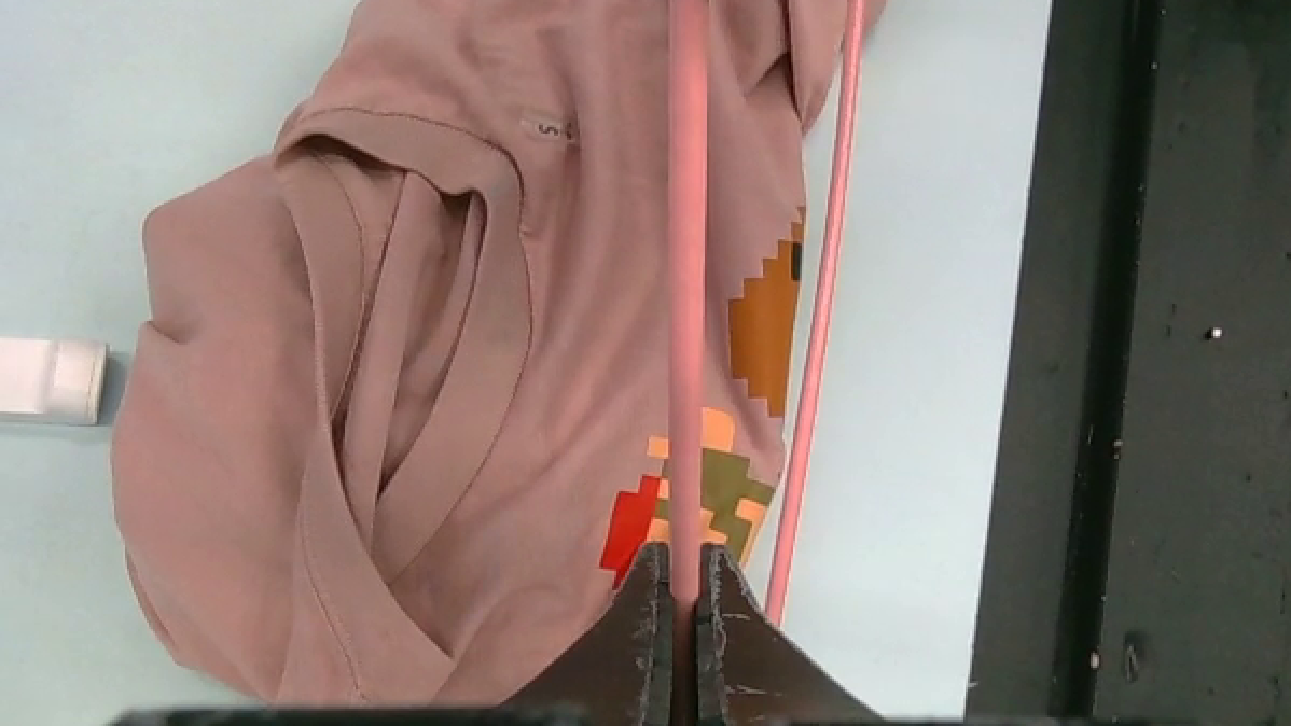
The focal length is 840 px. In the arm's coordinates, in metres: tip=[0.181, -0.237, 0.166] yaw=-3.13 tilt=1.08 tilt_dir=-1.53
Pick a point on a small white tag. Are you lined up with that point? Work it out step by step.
Small white tag: pixel (44, 380)
Where the gripper would land if lowered vertically: (718, 600)
Offset right in the image ≈ -0.247 m
Offset up in the image ≈ 0.081 m
Image right, in the arm's axes = (cos(yaw), sin(yaw)) = (cos(-3.13), sin(-3.13)) = (-1.000, -0.012)
Image up, in the arm's axes = (-sin(yaw), cos(yaw)) = (0.012, -1.000)
Move = offset right × image right + offset up × image up = -0.247 × (-1.000, -0.012) + 0.081 × (0.012, -1.000) = (0.248, -0.078) m
New position = tip + move = (0.181, -0.237) + (0.248, -0.078) = (0.429, -0.315) m
Distance to move = √(0.248² + (-0.078)²) = 0.260 m
Lined up (within 0.02 m)? 0.260 ≥ 0.02, so no
